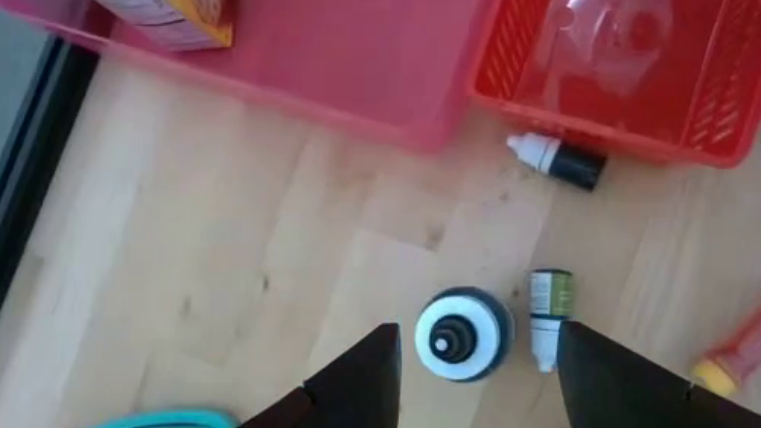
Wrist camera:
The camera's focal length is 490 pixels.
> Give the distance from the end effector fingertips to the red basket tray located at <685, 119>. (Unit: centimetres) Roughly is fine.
Distance is 20 cm.
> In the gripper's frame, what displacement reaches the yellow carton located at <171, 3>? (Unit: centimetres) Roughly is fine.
It's 14 cm to the left, 9 cm up and 18 cm forward in the gripper's frame.
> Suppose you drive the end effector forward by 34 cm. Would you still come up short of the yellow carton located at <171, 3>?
no
